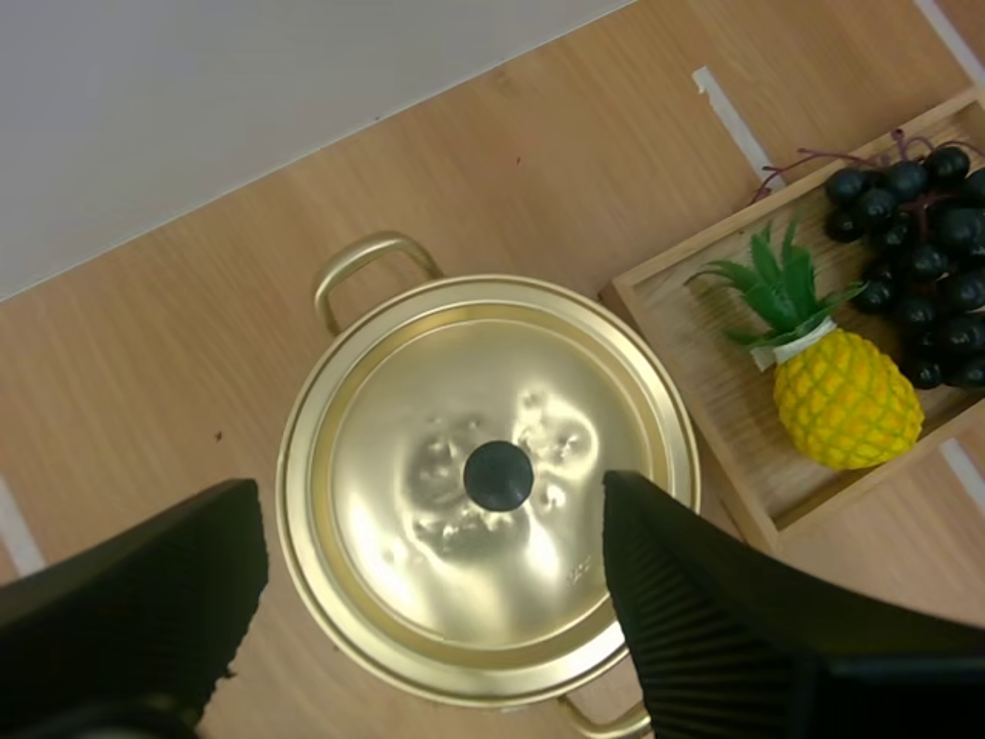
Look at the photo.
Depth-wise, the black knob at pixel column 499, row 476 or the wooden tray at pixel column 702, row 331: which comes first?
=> the black knob
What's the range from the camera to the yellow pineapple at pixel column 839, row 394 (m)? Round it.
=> approximately 0.27 m
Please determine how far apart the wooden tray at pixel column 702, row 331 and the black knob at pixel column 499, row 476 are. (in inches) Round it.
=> approximately 7 in
